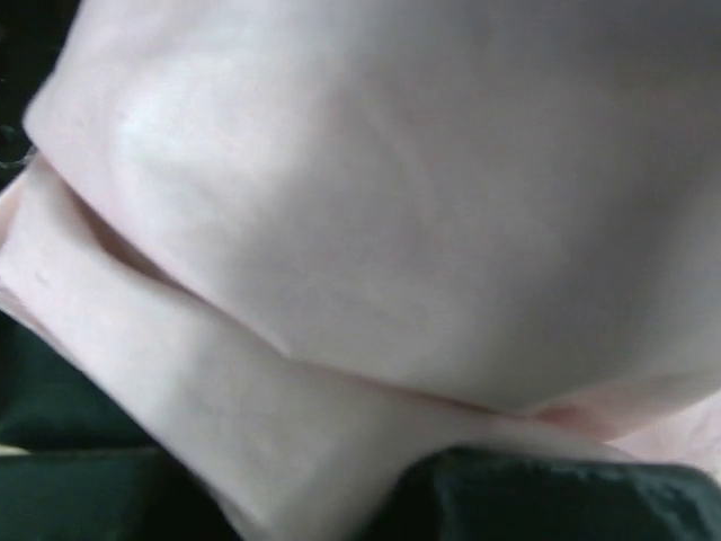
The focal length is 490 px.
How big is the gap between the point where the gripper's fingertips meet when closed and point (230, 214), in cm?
7.9

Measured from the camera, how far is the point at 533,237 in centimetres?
8.9

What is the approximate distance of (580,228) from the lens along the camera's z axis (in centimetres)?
9.1

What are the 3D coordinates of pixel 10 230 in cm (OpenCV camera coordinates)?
(-5.7, -0.7, 8.1)

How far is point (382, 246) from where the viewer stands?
8.4 cm

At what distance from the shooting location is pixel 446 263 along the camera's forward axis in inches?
3.37

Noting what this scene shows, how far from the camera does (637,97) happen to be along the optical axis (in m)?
0.093

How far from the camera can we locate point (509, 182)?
8.8cm

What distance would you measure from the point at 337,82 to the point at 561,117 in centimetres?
4.2

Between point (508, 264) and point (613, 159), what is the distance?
3.0 centimetres

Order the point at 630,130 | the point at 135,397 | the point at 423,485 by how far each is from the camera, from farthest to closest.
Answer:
the point at 630,130, the point at 135,397, the point at 423,485

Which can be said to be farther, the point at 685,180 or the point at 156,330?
the point at 685,180

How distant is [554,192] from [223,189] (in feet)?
0.195

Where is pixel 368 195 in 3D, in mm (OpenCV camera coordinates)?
(2, -13, 84)

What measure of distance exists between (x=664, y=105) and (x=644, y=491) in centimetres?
9.0

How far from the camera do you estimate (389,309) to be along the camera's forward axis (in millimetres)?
85

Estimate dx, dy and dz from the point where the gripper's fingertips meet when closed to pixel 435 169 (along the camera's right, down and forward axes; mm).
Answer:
(15, -43, -63)

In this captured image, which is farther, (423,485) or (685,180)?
(685,180)

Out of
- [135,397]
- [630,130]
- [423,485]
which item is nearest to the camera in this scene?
[423,485]

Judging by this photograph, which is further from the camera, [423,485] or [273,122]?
[273,122]

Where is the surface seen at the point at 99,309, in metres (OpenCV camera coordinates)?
(-0.040, 0.006, 0.075)

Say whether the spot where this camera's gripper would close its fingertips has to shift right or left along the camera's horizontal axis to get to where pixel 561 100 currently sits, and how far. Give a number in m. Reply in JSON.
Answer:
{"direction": "right", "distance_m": 0.040}

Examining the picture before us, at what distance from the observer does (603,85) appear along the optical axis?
3.59 inches

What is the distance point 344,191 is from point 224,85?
0.089ft

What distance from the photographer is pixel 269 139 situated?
0.082m
